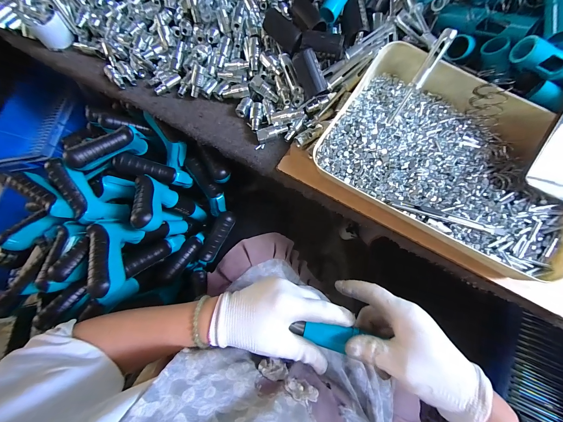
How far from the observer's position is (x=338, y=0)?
38.3 centimetres

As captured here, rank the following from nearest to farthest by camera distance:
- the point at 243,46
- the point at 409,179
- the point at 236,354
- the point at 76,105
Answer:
the point at 236,354 → the point at 409,179 → the point at 243,46 → the point at 76,105

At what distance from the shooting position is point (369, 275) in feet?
2.513

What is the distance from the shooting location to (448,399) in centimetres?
21.0

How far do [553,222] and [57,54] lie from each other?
88.6 centimetres

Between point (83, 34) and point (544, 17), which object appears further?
point (83, 34)

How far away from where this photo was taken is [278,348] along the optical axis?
25.6cm

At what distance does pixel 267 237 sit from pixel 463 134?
377 millimetres

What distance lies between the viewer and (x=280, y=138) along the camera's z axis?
1.339ft

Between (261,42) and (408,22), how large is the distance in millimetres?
226

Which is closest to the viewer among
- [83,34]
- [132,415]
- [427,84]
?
[132,415]

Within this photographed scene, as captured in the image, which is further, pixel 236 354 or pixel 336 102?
pixel 336 102

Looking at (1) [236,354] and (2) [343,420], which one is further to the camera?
(1) [236,354]

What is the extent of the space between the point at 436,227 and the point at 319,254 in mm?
619

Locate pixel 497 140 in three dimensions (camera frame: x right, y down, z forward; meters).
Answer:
(0.317, -0.103, 0.362)

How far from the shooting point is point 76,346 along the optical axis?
0.865 feet

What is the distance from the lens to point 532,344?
52.9cm

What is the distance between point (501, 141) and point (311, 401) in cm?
42.7

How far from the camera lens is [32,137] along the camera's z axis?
83.9 centimetres

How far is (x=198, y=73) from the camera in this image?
417mm

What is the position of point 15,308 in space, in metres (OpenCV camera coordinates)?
(-0.542, 0.199, 0.503)

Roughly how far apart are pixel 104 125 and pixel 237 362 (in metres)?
0.477

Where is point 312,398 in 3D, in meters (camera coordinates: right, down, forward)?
(0.031, 0.188, 0.247)
